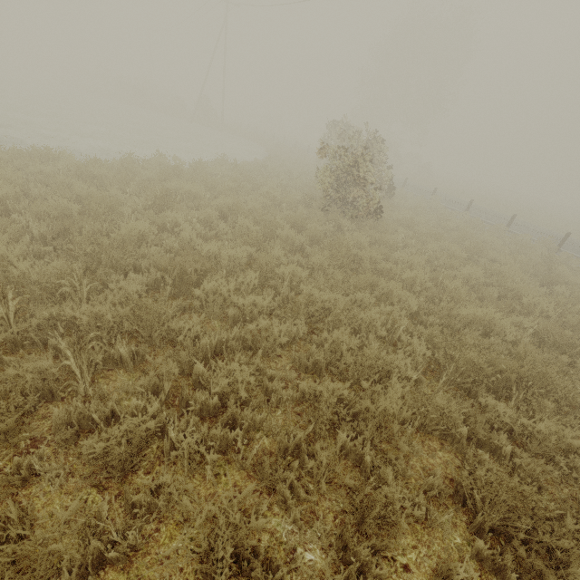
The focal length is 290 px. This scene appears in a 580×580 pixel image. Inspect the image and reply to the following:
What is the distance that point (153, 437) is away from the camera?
2832 millimetres

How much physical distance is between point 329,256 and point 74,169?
23.6ft

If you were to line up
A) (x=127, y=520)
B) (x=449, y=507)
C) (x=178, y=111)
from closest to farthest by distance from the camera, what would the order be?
(x=127, y=520), (x=449, y=507), (x=178, y=111)

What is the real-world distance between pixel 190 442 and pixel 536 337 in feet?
22.8

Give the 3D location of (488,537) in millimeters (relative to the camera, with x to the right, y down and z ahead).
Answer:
(1775, 2212, 2588)

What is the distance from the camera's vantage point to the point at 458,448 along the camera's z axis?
3453mm

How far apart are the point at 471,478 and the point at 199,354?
3.02 meters

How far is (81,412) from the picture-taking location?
8.69 feet

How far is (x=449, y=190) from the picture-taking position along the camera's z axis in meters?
28.8

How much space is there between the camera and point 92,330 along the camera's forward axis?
11.3 ft

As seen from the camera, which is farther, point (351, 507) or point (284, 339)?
point (284, 339)

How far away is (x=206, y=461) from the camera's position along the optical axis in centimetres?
253

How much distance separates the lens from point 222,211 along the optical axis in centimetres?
820

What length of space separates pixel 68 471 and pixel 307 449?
82.4 inches

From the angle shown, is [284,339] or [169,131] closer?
[284,339]

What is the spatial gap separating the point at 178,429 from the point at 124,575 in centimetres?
96

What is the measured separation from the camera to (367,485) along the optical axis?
8.60 feet

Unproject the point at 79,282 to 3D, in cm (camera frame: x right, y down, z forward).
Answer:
(-262, -10, 361)

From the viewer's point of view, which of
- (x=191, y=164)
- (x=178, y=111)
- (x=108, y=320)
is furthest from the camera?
(x=178, y=111)

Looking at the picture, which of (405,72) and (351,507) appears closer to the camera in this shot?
(351,507)

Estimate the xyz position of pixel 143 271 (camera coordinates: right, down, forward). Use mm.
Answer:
(-2458, -312, 4871)
